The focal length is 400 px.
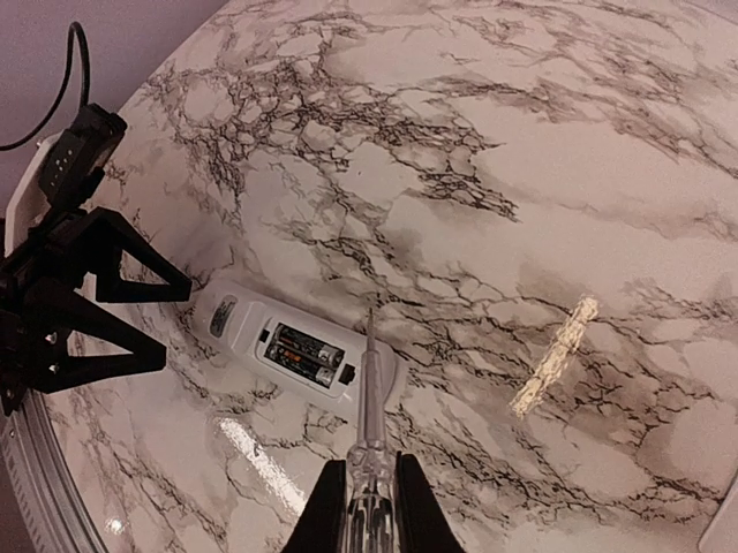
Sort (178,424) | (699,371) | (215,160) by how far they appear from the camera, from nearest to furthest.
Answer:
(699,371) → (178,424) → (215,160)

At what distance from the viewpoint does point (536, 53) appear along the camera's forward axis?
0.26 meters

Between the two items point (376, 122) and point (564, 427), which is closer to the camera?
point (564, 427)

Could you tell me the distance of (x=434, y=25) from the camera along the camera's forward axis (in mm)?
307

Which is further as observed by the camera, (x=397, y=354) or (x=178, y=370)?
(x=178, y=370)

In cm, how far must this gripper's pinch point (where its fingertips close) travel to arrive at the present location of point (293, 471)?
13.3

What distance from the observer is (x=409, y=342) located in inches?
8.32

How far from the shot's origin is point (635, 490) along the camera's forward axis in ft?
0.46

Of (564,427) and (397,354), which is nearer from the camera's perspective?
(564,427)

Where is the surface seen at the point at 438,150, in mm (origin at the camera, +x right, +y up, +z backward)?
(52, 82, -252)

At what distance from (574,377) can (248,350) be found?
0.18m

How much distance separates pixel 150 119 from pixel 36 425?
38.0cm

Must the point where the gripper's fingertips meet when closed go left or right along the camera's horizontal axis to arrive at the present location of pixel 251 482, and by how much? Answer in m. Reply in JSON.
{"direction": "left", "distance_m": 0.067}

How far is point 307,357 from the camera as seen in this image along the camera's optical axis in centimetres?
20.8

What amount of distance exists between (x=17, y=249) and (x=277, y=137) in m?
0.22

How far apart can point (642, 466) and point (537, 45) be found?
29.9cm

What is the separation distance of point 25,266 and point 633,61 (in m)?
0.42

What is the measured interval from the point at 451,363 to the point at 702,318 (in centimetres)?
14.4

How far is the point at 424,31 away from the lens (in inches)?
12.08

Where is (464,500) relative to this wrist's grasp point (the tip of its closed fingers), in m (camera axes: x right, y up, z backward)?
(0.049, -0.061, -0.076)

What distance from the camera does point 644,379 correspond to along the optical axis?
160mm

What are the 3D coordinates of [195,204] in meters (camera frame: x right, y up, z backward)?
(-0.141, 0.059, -0.317)

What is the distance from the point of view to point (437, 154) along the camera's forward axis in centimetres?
25.1

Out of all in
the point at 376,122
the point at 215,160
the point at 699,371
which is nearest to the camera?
the point at 699,371

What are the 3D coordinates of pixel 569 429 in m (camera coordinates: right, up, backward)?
(0.102, -0.076, -0.166)

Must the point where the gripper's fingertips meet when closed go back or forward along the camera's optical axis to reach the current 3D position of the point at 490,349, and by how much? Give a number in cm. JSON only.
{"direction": "forward", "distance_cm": 10.1}

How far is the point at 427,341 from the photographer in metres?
0.21
